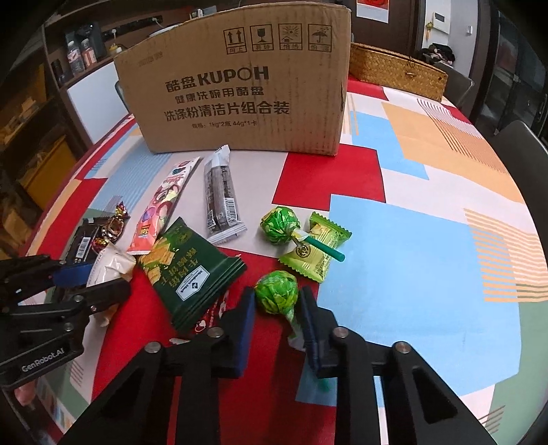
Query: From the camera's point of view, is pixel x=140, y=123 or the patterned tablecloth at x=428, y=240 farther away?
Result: pixel x=140, y=123
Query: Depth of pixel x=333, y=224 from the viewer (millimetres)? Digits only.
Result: 140
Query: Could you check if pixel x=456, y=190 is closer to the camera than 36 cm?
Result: Yep
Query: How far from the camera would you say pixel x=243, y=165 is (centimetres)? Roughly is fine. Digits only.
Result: 20
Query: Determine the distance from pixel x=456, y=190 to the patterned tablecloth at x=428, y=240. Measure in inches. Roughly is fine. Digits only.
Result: 4
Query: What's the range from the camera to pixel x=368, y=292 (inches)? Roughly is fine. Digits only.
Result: 5
